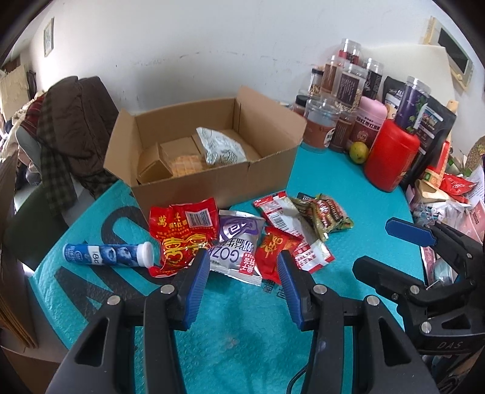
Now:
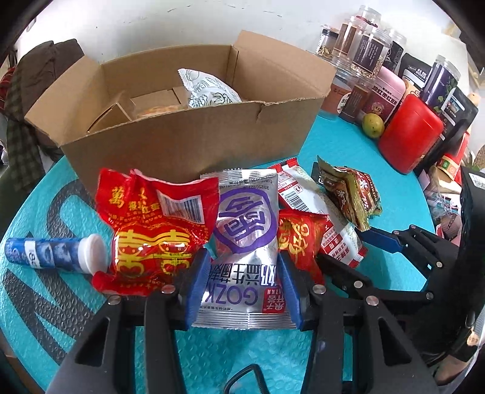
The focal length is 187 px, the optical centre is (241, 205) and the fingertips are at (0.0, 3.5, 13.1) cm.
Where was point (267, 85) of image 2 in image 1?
[262, 132]
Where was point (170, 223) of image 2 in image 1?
[193, 232]
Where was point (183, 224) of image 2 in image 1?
[201, 230]
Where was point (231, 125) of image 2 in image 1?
[233, 177]
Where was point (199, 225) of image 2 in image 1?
[209, 227]
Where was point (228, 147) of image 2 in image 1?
[233, 189]
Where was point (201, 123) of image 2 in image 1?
[215, 177]
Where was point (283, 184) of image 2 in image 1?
[271, 209]
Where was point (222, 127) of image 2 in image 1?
[228, 178]
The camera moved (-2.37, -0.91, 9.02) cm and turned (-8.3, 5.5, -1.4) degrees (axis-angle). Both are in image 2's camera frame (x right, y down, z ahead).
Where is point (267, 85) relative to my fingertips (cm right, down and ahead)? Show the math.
Match in image 1: (262, 132)
Lens distortion: too large to triangulate
Depth by eye ≈ 22.5 cm
Right of the camera ≈ 3.6 cm
Down from the camera ≈ -17.2 cm
Offset = (right, down, depth) - fingertips = (3.6, -17.2, 22.5) - (0.0, 3.5, 13.1) = (3.6, -20.7, 9.4) cm
If I closed now, would that point be between the fingertips? no
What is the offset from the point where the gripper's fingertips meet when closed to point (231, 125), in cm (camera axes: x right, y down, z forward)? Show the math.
Match in image 1: (233, 177)
Lens distortion: too large to triangulate
Depth by eye ≈ 12.7 cm
Right of the camera ≈ -0.8 cm
Down from the camera ≈ -5.8 cm
Offset = (right, down, depth) - fingertips = (-0.8, -5.8, 12.7) - (0.0, 3.5, 13.1) = (-0.8, -9.3, -0.4) cm
If I closed now, would that point be between the fingertips? no
